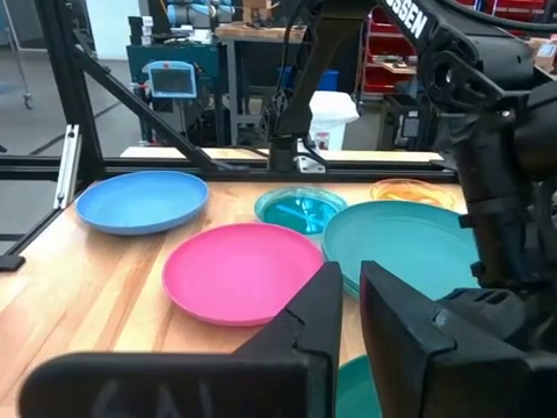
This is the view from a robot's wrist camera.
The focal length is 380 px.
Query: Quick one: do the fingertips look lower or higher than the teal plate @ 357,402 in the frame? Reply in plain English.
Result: In the frame, the fingertips appear higher than the teal plate @ 357,402.
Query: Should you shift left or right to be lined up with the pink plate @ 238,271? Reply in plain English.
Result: Relative to the end effector, the pink plate @ 238,271 falls on the left.
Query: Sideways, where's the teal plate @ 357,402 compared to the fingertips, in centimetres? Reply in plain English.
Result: To line the gripper up with the teal plate @ 357,402, it needs to move 2.8 centimetres to the right.
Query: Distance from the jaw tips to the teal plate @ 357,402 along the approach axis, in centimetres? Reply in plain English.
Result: The axial distance from the jaws to the teal plate @ 357,402 is 14.5 centimetres.
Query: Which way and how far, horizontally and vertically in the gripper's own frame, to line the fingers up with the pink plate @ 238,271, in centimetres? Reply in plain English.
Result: To line the gripper up with the pink plate @ 238,271 in its own frame, it should move 10.3 centimetres to the left and 18.2 centimetres down.
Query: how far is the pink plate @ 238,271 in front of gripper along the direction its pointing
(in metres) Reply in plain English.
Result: To be level with the pink plate @ 238,271, the gripper must still advance 0.324 metres.
